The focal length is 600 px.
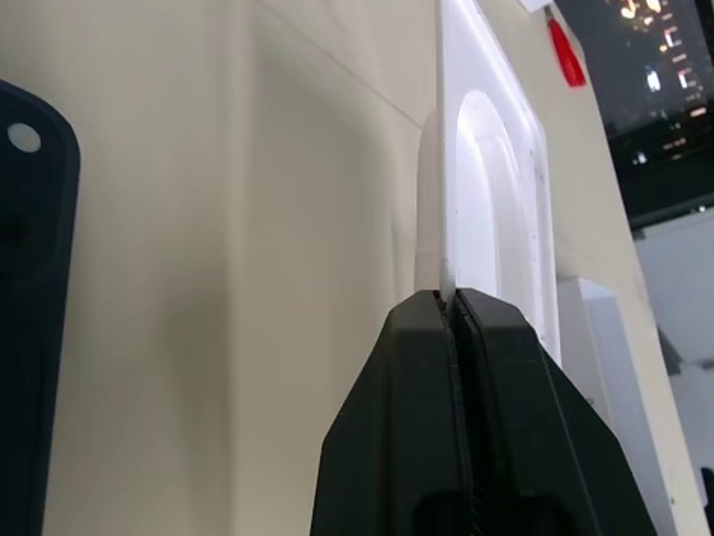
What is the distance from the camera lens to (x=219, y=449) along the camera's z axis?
16.2cm

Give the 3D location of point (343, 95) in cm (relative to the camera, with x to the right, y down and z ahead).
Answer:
(-0.6, -7.9, 27.1)

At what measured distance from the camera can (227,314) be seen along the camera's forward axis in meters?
0.178

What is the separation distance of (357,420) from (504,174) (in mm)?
148

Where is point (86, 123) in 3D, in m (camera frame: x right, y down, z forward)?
(-0.071, -0.038, 0.158)

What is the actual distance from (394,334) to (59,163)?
0.330 feet

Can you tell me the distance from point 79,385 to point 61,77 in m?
0.080

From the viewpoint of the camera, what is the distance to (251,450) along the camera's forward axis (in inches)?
6.71

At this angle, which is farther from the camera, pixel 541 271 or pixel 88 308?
pixel 541 271

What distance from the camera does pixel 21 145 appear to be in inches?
5.20

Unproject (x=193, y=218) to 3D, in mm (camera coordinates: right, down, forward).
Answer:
(-48, -15, 178)

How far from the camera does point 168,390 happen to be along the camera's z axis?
6.09 inches

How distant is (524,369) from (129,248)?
0.120 meters

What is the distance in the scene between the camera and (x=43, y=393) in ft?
0.401

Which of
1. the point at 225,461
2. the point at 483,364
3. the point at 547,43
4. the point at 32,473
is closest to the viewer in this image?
the point at 483,364

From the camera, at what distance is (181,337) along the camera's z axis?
0.163 m

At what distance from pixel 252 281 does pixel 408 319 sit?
117 mm

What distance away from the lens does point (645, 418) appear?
0.443 m

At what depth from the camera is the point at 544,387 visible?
0.067 m

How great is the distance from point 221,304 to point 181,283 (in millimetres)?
14

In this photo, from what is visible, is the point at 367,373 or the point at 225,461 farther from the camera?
the point at 225,461

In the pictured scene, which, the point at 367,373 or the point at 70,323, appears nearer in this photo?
the point at 367,373

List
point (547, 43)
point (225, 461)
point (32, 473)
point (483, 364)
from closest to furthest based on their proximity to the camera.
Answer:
point (483, 364), point (32, 473), point (225, 461), point (547, 43)
